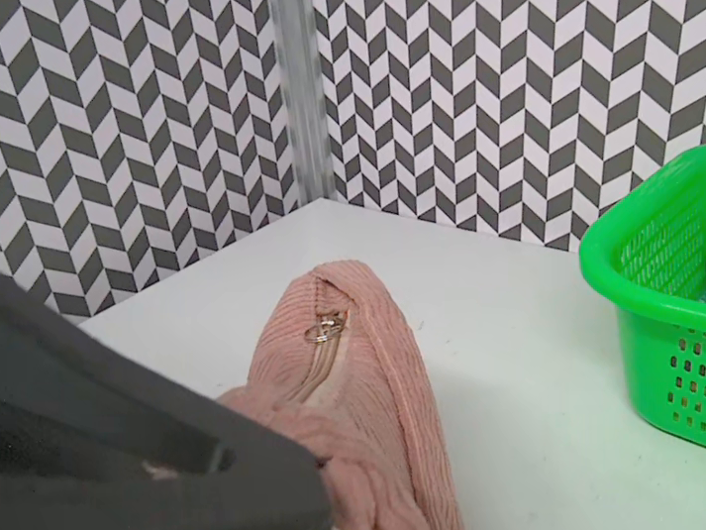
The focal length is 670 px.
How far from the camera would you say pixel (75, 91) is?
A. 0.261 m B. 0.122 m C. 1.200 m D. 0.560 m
D. 0.560 m
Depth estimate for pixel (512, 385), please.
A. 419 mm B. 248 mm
A. 419 mm
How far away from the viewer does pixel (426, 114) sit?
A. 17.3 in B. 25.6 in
B. 25.6 in
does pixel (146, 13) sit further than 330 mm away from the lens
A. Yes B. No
A. Yes
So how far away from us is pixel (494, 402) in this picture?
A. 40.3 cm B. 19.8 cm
A. 40.3 cm
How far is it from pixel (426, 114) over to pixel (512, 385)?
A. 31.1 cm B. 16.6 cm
A. 31.1 cm
